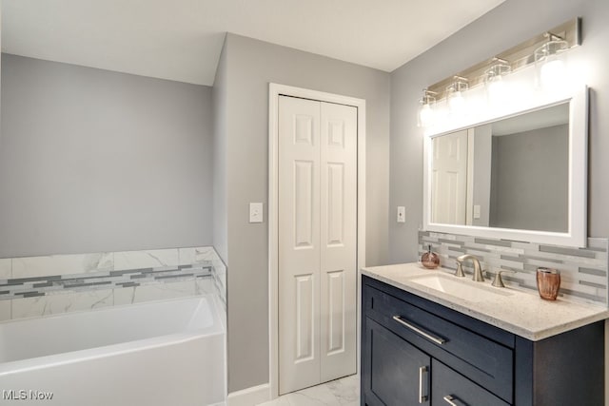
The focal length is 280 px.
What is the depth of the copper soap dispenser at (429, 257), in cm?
177.2
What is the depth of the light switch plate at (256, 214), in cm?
184.3
